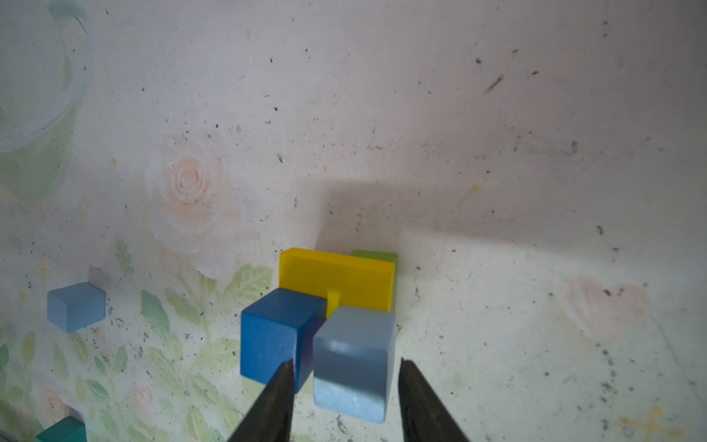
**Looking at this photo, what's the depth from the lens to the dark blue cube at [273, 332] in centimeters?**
10.4 cm.

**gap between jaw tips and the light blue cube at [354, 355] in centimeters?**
0.9 cm.

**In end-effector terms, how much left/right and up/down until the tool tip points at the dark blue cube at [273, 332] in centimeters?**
2.9 cm left, then 0.6 cm up.

